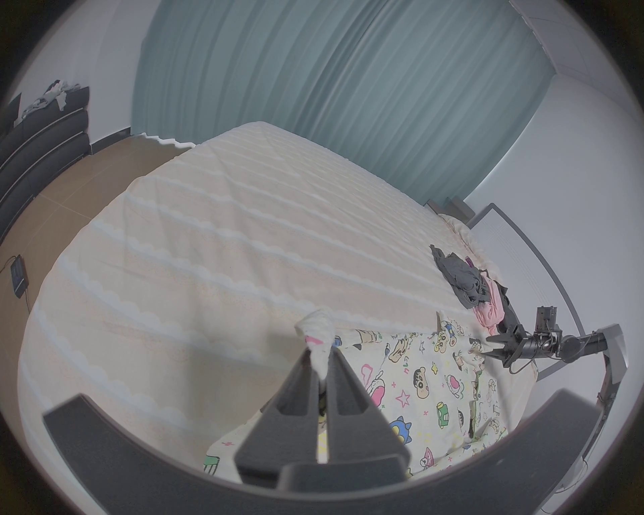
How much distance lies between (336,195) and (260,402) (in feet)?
1.681

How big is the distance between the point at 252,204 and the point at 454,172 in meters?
1.895

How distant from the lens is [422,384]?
214mm

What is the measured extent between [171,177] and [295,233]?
0.278m

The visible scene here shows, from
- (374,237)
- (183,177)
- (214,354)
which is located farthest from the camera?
(374,237)

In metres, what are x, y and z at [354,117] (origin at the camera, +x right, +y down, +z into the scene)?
(0.244, -1.015, 1.037)

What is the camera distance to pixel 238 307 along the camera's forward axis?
184mm

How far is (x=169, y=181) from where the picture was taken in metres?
0.249

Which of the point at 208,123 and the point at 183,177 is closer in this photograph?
the point at 183,177

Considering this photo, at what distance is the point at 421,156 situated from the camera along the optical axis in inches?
48.61

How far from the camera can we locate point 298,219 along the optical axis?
13.60 inches

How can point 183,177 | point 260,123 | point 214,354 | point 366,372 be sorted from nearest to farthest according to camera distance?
point 214,354 < point 366,372 < point 183,177 < point 260,123

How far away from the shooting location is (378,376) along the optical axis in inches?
7.83

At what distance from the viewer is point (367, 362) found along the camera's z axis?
194mm

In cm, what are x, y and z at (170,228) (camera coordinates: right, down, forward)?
(-21.4, -4.1, 19.9)

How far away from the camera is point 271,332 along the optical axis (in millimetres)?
182

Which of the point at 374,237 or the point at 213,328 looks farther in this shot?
the point at 374,237

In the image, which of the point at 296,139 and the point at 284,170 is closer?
the point at 284,170

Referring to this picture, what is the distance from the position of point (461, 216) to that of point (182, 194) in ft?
6.896

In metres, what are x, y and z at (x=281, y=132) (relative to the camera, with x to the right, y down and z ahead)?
(-0.209, -0.664, 0.790)

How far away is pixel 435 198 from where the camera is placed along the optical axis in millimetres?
1582

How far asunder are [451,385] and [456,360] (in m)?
0.064

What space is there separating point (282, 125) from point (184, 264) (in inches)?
52.53
